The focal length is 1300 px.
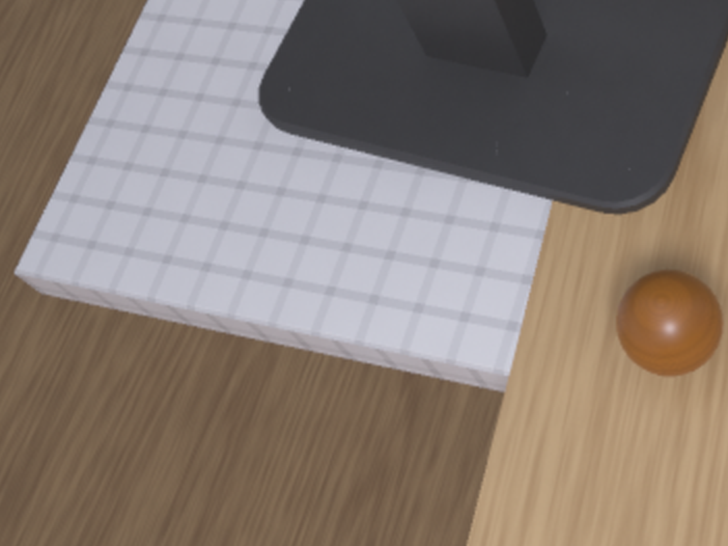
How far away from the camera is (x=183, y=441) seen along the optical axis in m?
1.439

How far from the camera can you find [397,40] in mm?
640

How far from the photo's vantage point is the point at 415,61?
24.84 inches

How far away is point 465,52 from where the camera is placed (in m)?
0.609

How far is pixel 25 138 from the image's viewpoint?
1.714 m

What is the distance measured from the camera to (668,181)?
0.560 metres

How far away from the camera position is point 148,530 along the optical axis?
1408 millimetres
